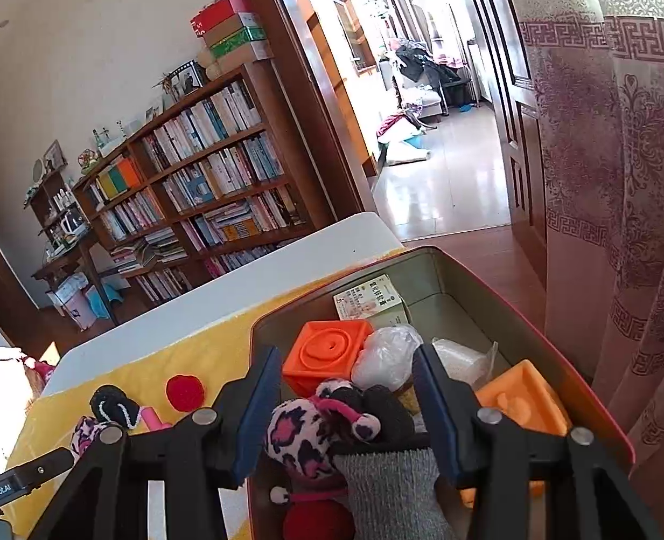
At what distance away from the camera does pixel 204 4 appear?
1080 millimetres

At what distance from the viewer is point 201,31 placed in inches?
41.05

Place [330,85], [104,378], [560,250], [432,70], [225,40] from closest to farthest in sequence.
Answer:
[104,378] < [560,250] < [225,40] < [330,85] < [432,70]

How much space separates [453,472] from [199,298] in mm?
536

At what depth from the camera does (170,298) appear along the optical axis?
7.058 ft

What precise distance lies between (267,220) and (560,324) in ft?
4.32

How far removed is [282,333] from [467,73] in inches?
177.96

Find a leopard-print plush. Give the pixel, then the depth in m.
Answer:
[301, 432], 0.163 m

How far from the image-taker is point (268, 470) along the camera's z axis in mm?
172

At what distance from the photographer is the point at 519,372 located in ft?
0.43

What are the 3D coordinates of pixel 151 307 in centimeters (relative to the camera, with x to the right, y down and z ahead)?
(-140.2, 29.1, 228.7)

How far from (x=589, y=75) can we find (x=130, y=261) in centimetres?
240.4

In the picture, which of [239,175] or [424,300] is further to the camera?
[239,175]

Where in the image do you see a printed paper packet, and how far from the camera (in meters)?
[368,304], 0.261 meters

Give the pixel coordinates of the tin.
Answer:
(616, 432)

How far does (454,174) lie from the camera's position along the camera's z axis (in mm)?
2297

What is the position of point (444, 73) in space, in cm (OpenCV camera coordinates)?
(143.1, -254.8, 354.8)

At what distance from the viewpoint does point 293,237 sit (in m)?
1.55

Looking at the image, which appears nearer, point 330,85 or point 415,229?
point 330,85

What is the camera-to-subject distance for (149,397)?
0.34 m
